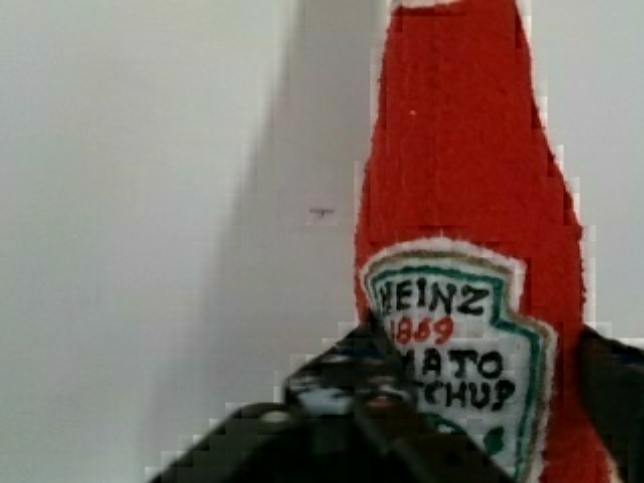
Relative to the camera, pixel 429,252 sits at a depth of 0.15 m.
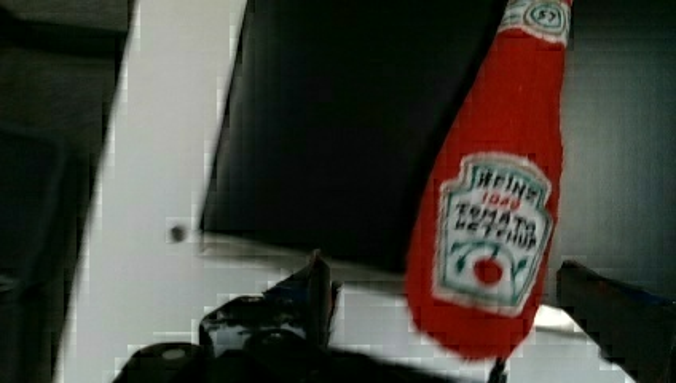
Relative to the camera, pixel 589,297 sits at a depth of 0.15 m.
